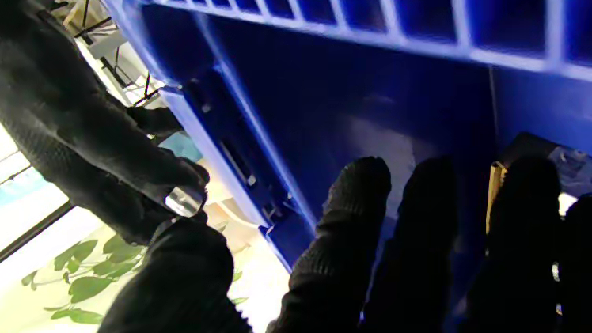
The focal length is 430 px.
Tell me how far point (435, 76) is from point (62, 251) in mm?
866

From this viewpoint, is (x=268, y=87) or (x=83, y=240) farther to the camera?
(x=83, y=240)

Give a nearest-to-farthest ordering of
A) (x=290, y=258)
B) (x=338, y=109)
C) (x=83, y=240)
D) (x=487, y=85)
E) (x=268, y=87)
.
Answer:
(x=268, y=87), (x=338, y=109), (x=290, y=258), (x=487, y=85), (x=83, y=240)

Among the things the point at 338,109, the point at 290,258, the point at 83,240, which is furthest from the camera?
the point at 83,240

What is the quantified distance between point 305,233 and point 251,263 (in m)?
0.55

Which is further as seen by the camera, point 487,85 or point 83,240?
point 83,240

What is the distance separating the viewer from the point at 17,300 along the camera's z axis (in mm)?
798

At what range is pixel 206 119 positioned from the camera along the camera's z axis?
0.16m

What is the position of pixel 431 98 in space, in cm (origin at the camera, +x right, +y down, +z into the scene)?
(6.8, -3.4, 20.9)

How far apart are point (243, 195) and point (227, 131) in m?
0.03

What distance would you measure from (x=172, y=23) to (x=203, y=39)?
0.01m

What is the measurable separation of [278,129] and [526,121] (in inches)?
5.63

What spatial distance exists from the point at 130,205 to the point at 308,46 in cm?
15.5

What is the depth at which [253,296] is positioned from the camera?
67.8 cm

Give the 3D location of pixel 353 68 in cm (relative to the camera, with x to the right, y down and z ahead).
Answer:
(2.5, -4.1, 18.1)

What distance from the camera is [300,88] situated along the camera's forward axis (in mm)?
170

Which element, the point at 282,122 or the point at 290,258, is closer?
the point at 282,122

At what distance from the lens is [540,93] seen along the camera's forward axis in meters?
0.20

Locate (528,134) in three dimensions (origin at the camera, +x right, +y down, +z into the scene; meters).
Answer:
(0.130, -0.018, 0.224)

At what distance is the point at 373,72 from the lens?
18.7cm

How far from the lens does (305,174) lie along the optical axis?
0.601ft

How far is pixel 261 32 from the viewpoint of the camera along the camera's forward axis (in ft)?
0.51

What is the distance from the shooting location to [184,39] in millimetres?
145
